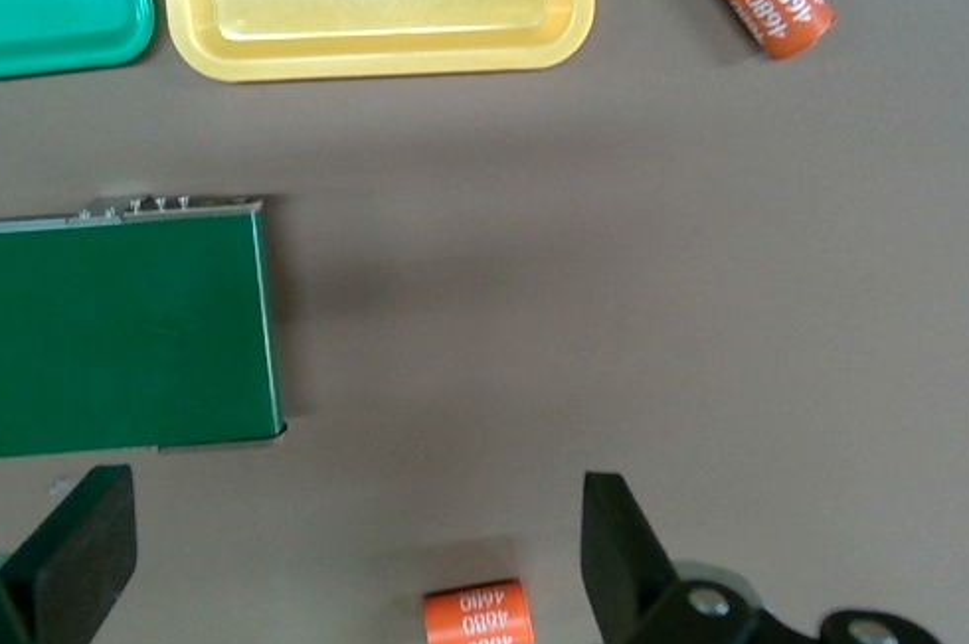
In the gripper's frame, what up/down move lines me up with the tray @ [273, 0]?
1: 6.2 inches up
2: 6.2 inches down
1: 6.2 inches up
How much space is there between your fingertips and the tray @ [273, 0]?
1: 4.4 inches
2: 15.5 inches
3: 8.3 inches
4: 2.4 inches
2: 15.5 inches
